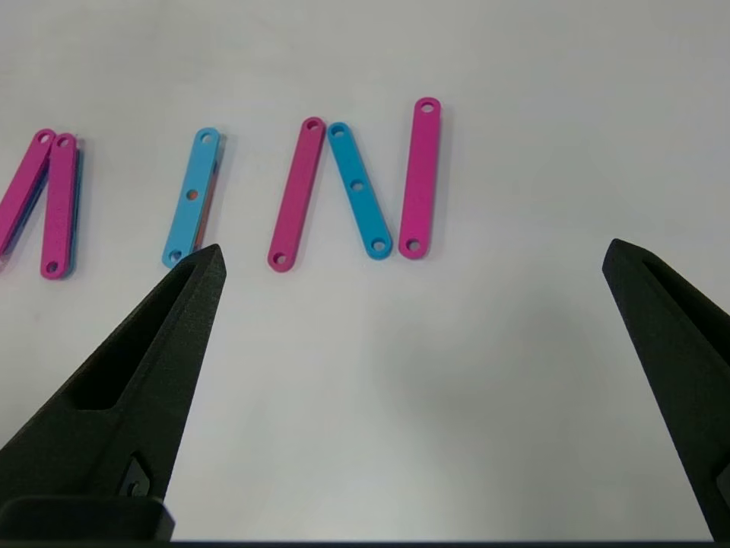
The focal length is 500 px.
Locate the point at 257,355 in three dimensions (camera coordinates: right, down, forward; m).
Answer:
(-0.071, 0.053, 0.327)

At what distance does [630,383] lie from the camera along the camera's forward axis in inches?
11.17

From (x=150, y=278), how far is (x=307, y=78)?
0.20 meters

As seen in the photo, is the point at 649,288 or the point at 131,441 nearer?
the point at 131,441

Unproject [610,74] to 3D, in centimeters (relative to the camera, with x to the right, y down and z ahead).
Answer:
(18.5, -14.9, 36.7)

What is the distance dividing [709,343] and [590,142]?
30.1cm

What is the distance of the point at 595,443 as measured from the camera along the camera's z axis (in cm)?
27.4

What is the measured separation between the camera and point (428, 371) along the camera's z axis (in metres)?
0.30

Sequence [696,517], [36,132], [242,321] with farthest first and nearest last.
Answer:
[36,132] > [242,321] > [696,517]

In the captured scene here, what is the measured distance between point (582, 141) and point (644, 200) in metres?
0.06

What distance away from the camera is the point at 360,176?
358mm

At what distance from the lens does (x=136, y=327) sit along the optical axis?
0.10 metres

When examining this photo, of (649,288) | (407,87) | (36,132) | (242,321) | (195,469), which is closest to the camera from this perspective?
(649,288)

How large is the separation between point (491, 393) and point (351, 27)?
322 millimetres

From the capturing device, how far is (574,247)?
0.32 m

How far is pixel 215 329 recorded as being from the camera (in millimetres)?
338

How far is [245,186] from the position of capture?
37.9 centimetres

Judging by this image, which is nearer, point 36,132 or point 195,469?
point 195,469

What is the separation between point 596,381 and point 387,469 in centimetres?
13.3

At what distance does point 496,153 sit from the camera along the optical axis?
357 millimetres

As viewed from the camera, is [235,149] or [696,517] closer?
[696,517]

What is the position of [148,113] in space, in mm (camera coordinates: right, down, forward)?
(-182, -135, 421)

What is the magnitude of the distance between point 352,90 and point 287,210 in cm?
11.9
